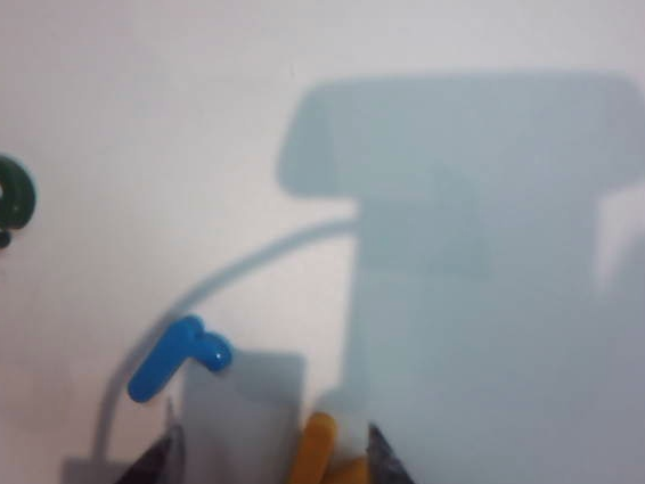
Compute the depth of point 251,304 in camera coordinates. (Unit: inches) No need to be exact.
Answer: 5 in.
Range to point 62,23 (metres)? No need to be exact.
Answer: 0.13 m.
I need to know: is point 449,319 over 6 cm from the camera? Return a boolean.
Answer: True
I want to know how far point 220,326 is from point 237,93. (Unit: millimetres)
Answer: 55 mm.
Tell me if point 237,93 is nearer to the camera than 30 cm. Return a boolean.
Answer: True
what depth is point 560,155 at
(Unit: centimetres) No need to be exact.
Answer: 11 cm.
